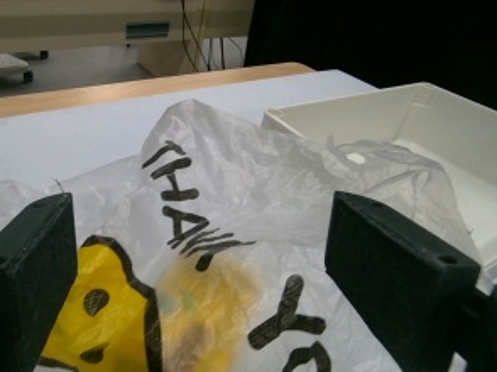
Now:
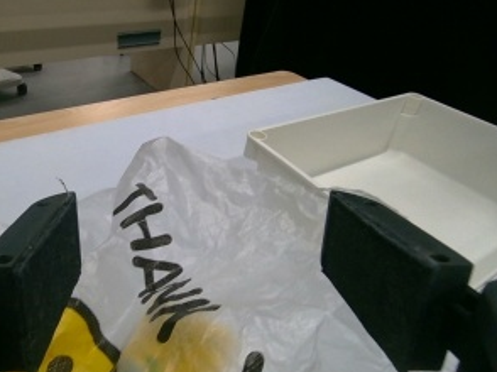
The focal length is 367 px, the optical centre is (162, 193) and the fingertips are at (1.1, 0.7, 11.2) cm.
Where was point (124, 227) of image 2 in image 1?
[154, 178]
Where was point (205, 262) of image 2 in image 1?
[231, 216]
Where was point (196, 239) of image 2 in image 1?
[223, 195]
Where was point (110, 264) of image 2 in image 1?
[142, 211]
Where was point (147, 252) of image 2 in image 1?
[176, 204]
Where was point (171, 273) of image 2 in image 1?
[198, 224]
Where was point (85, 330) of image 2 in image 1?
[119, 268]
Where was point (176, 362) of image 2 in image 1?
[216, 287]
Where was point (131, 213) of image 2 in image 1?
[160, 166]
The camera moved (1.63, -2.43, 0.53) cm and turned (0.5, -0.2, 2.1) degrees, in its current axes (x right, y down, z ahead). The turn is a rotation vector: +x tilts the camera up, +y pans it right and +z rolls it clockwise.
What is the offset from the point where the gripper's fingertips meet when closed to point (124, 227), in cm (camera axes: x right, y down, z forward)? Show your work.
Match in image 1: (154, 178)
Lens distortion: small
Without the rotation = (154, 178) rotated by (-0.5, 0.2, -2.1) degrees = (155, 181)
Disparity in y = 181 - 227 = -46 px
Pixels from centre = 181 - 193 = -12 px
Depth = (focal length * move down - pixels from centre * move ahead) / disparity = (367 * (-2.43) - (-12) * 0.53) / (-46) = (-891.81 - (-6.36)) / (-46) = -885.45 / (-46) = 19.2 cm
Right of the camera = (x - centre x) * depth / focal length = (124 - 162) * 19.2 / 367 = -2.0 cm
Down from the camera = (y - centre y) * depth / focal length = (227 - 193) * 19.2 / 367 = 1.8 cm
From the fingertips = (right, down, depth) - fingertips = (-2.0, 1.8, 19.2) - (1.1, 0.7, 11.2) = (-3.1, 1.1, 8.0) cm
Would the fingertips close on that exact spot? no
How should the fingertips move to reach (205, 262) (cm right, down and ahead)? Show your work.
Match in image 1: (231, 216)
Lens distortion: small
Without the rotation = (231, 216) rotated by (-0.5, 0.2, -2.1) degrees = (233, 217)
Disparity in y = 217 - 262 = -45 px
Pixels from centre = 217 - 193 = 24 px
Depth = (focal length * move down - pixels from centre * move ahead) / disparity = (367 * (-2.43) - 24 * 0.53) / (-45) = (-891.81 - 12.72) / (-45) = -904.53 / (-45) = 20.1 cm
Right of the camera = (x - centre x) * depth / focal length = (205 - 162) * 20.1 / 367 = 2.4 cm
Down from the camera = (y - centre y) * depth / focal length = (262 - 193) * 20.1 / 367 = 3.8 cm
From the fingertips = (right, down, depth) - fingertips = (2.4, 3.8, 20.1) - (1.1, 0.7, 11.2) = (1.3, 3.1, 8.9) cm
Would the fingertips close on that exact spot? no
